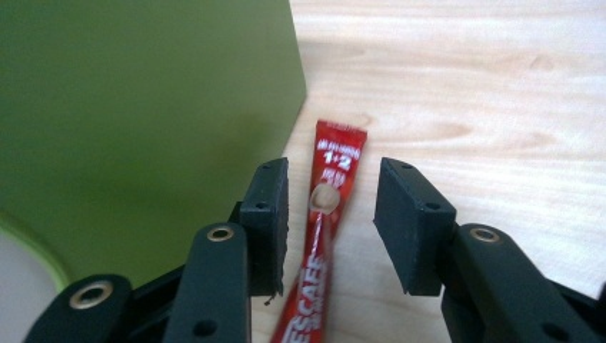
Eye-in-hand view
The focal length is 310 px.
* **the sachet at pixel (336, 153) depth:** 14.1 centimetres
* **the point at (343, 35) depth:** 23.0 centimetres
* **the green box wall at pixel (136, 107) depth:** 7.7 centimetres
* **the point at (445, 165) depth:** 15.2 centimetres
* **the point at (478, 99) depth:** 17.3 centimetres
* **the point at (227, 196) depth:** 12.0 centimetres
